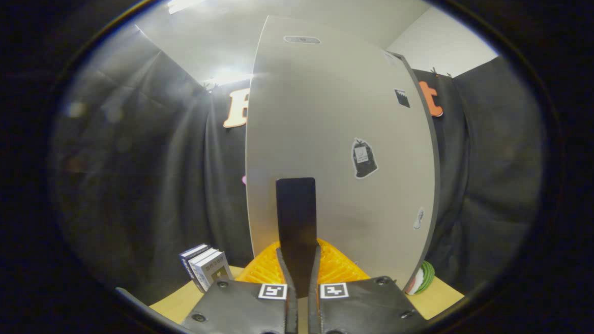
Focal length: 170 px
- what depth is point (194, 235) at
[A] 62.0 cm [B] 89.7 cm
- [A]
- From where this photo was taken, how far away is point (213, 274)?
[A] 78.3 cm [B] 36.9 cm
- [B]
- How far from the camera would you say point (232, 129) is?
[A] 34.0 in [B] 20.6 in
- [A]
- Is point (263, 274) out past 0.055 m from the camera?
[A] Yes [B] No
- [A]
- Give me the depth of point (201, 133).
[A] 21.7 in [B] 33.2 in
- [B]
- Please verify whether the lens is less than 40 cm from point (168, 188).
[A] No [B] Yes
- [A]
